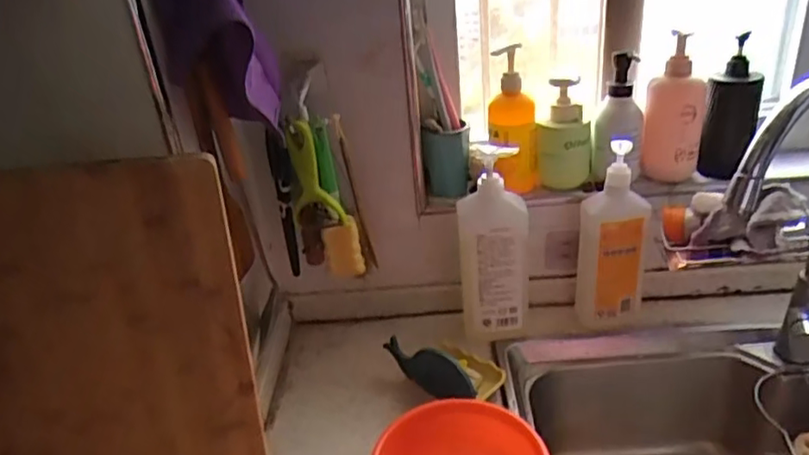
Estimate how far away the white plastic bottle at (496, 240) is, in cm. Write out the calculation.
Edge pixels: (493, 142), (492, 340)
Real size ≈ 27.7 cm
Apparent size = √((493 - 492)² + (340 - 142)²) = 198 px
Focal length ≈ 620 px
Depth = focal length · real size / apparent size = 620 · 27.7 / 198 = 86.7 cm
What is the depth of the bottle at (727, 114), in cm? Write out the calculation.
Edge pixels: (742, 32), (722, 180)
Real size ≈ 21.5 cm
Apparent size = √((742 - 722)² + (180 - 32)²) = 149 px
Depth = focal length · real size / apparent size = 620 · 21.5 / 149 = 89.5 cm
